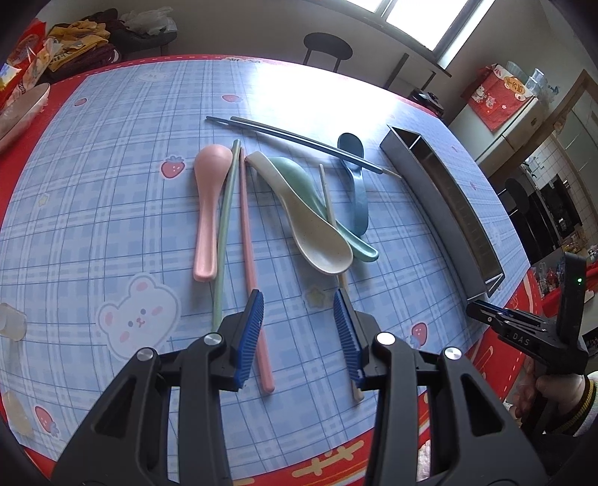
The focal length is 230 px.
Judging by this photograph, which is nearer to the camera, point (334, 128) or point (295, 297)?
point (295, 297)

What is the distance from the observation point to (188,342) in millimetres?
132

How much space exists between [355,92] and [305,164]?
0.346 metres

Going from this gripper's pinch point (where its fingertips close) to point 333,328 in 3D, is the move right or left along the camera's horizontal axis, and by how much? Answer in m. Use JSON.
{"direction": "right", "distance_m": 0.027}

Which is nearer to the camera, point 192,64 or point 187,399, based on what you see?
point 187,399

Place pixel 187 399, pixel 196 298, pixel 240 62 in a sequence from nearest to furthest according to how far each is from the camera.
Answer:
pixel 187 399, pixel 196 298, pixel 240 62

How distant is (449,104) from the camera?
4.901ft

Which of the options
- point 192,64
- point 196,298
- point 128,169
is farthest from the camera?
point 192,64

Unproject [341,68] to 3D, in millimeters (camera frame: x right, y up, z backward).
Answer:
(258, 1048, -1108)

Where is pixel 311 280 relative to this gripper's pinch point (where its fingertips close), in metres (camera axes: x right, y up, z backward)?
(0.010, 0.001, -0.055)

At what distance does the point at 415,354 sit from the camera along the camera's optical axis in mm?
69

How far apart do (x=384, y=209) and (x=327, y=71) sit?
0.444 m

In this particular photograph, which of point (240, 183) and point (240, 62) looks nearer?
point (240, 183)

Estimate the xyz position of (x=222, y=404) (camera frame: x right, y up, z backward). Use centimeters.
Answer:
(-5.1, -11.0, -11.8)

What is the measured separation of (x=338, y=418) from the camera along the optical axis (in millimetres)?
134

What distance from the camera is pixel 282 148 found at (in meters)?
0.253

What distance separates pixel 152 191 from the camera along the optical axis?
0.569 feet

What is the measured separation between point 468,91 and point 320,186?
2.181 meters

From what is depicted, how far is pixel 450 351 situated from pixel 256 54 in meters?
1.324

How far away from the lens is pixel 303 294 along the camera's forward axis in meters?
0.178

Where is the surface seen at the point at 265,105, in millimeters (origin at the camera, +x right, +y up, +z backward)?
(-48, 195, -292)

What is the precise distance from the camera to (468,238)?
296 millimetres

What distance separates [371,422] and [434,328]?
0.395ft

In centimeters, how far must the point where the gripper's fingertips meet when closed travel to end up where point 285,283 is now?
4.7

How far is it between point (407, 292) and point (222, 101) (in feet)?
1.096

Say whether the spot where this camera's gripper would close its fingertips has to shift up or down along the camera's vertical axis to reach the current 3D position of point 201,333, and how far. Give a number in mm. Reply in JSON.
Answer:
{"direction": "down", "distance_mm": 29}

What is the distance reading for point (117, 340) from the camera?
11.1 cm
